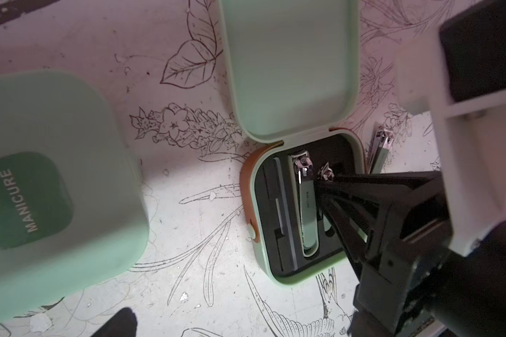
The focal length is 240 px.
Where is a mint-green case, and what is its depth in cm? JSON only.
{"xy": [30, 216], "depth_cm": 12.1}
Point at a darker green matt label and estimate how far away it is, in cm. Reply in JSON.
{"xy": [13, 195], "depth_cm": 11.7}
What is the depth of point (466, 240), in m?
0.105
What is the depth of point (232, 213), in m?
0.190
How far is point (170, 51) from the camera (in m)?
0.158
